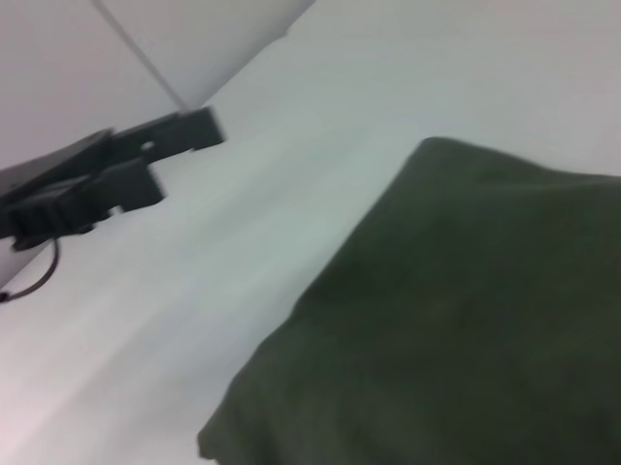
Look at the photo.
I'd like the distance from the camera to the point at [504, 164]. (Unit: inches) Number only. 14.4
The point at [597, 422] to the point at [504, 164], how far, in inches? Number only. 7.0
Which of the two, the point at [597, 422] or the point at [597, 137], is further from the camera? point at [597, 137]
